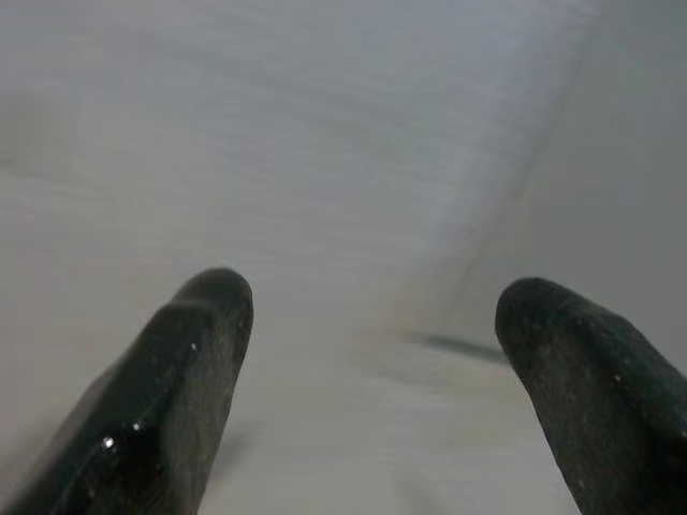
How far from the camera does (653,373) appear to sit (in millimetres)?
62

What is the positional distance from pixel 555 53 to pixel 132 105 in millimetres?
136

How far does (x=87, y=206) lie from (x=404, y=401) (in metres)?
0.15

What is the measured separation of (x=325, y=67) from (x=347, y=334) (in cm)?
10.3

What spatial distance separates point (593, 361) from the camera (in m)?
0.07

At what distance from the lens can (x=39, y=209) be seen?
15.4cm

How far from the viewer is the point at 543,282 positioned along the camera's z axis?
0.09m

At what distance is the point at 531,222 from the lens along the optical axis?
163 millimetres

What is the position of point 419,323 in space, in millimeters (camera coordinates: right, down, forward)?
(29, 29, 182)

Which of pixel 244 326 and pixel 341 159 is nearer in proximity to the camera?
pixel 244 326

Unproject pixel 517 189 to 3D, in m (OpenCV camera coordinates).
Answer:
(0.061, -0.023, 0.157)

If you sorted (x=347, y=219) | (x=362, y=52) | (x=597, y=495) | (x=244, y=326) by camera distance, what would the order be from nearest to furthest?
(x=597, y=495)
(x=244, y=326)
(x=362, y=52)
(x=347, y=219)

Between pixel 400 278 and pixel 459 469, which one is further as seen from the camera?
pixel 459 469

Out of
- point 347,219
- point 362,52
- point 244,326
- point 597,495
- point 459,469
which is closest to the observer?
point 597,495

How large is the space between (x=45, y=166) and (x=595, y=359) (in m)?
0.17

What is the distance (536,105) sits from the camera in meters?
0.14

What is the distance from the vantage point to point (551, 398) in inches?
3.18

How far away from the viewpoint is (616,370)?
6.5 centimetres

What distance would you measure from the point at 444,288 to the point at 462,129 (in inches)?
2.43

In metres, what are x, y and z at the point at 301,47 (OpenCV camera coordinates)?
(-0.015, -0.064, 0.135)

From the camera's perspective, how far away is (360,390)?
0.20 meters

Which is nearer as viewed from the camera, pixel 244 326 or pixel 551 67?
pixel 244 326

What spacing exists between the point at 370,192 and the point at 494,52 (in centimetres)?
6.0
